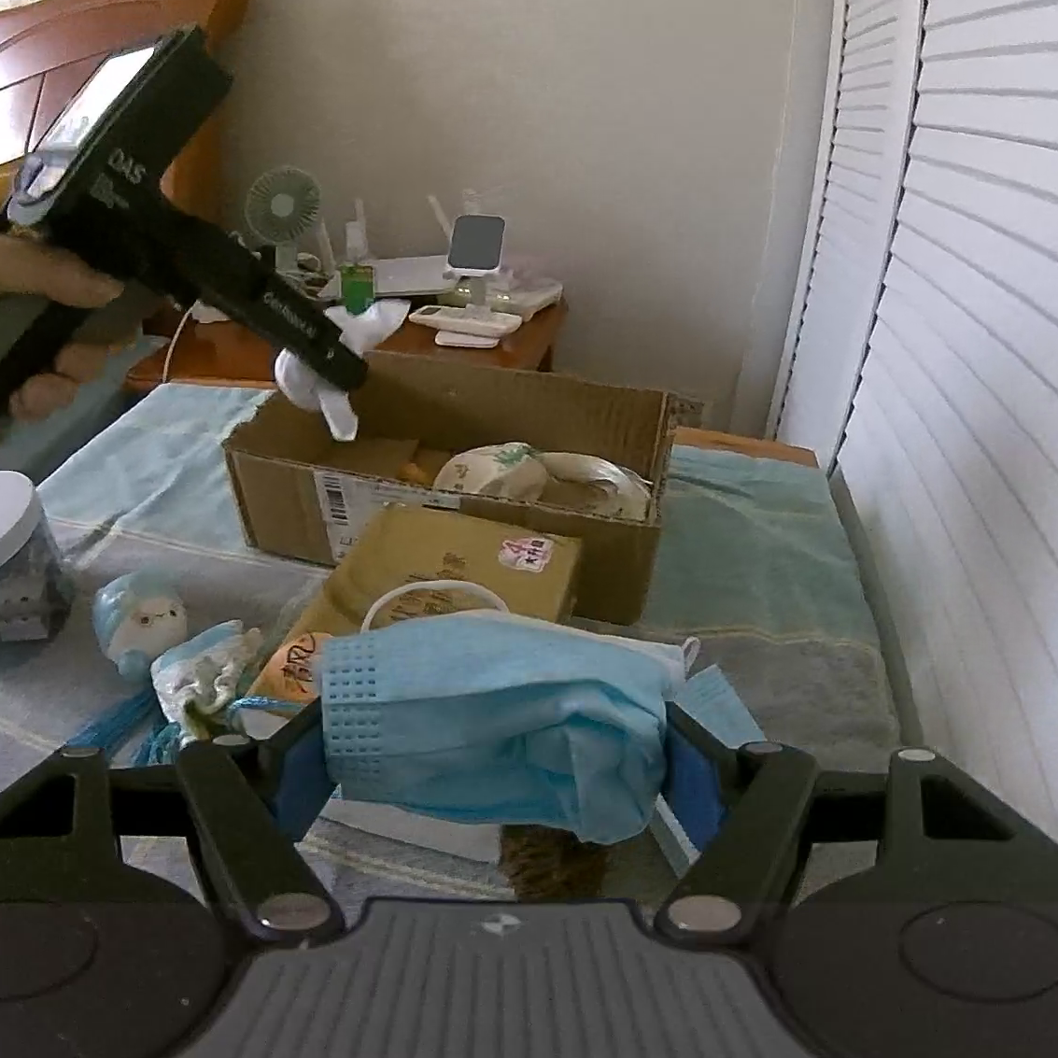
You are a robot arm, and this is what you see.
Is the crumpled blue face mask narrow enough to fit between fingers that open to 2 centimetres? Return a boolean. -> False
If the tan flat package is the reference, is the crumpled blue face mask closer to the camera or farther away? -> Closer.
